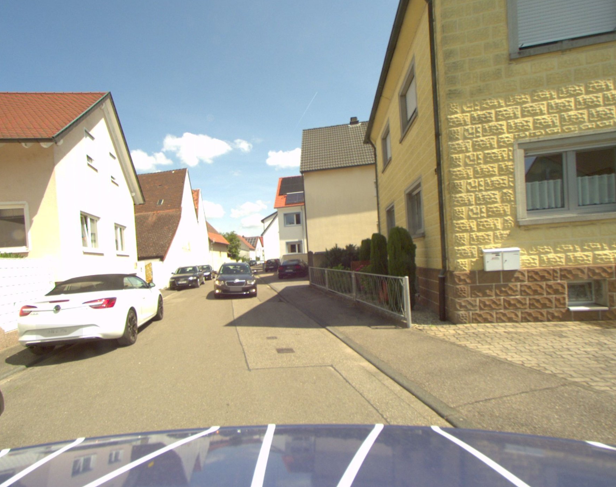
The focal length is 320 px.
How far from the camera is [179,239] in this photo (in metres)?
24.2

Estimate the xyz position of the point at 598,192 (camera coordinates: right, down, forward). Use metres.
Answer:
(4.95, -0.85, 6.21)

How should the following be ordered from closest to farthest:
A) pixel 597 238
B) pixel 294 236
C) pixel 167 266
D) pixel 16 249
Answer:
pixel 597 238
pixel 16 249
pixel 167 266
pixel 294 236

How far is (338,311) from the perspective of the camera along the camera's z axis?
9213mm

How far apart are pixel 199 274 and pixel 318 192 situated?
9.16 meters

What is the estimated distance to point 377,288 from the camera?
10.5 meters

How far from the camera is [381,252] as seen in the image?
10.5 m

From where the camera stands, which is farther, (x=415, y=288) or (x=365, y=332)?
(x=415, y=288)

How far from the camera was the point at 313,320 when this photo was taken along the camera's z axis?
329 inches

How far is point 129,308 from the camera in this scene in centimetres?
611

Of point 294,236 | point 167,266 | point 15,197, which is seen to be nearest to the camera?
point 15,197

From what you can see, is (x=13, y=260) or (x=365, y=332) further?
(x=13, y=260)

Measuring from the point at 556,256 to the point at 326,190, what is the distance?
14148 millimetres

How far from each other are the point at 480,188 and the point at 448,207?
1.83 feet

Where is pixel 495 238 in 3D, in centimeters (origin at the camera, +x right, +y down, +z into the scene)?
(322, -6, 601)

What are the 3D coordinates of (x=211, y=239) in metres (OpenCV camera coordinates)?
(-13.91, -0.48, 44.06)

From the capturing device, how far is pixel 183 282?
1837cm

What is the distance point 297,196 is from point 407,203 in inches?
954

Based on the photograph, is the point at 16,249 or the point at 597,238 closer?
the point at 597,238

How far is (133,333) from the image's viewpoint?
20.2 feet

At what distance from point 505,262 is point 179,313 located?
899cm

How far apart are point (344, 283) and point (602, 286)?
23.7ft

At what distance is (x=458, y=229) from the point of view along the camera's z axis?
6053mm
